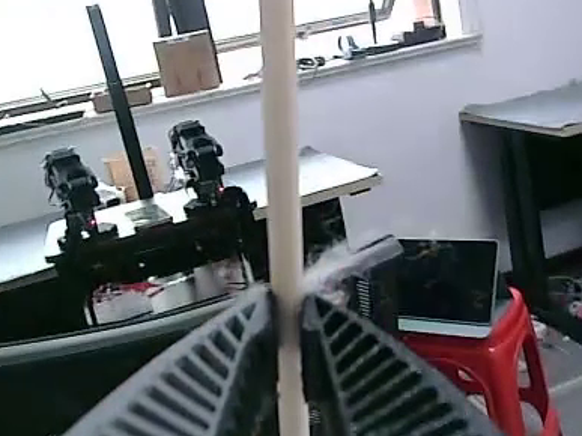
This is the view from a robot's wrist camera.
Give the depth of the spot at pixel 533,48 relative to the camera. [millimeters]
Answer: Close to 2423 millimeters.
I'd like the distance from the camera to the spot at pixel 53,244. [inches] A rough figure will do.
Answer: The depth is 51 inches.
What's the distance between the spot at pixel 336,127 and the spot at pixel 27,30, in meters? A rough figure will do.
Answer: Just about 1.01 meters.
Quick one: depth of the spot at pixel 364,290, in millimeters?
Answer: 681 millimeters or so.
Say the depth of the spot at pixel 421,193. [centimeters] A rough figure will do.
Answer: 243 centimeters.
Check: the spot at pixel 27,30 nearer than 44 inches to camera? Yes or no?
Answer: No.
